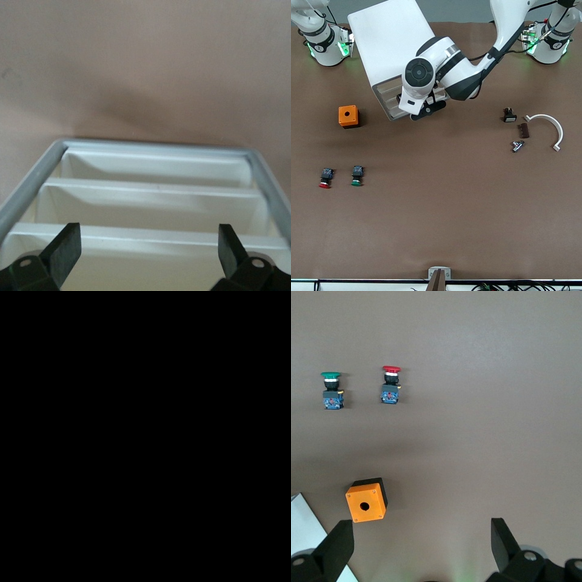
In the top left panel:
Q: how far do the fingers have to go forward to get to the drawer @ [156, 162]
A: 6.4 in.
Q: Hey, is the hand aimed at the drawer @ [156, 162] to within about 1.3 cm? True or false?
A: False.
